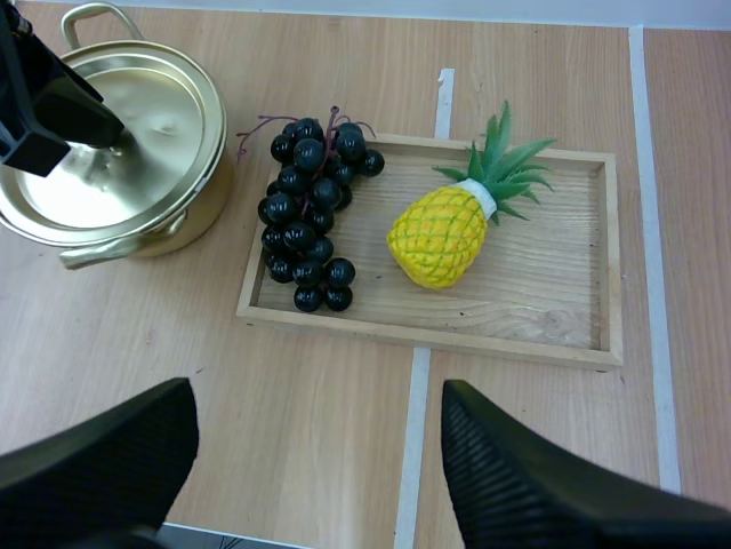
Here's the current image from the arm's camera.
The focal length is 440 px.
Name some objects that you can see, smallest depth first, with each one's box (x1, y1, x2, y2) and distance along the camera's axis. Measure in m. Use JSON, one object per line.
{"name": "yellow toy pineapple", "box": [387, 101, 554, 289], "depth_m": 0.274}
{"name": "gold metal pot", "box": [0, 2, 233, 269], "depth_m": 0.296}
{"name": "black grape bunch", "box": [238, 106, 385, 312], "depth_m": 0.317}
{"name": "wooden tray", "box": [238, 135, 622, 371], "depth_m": 0.318}

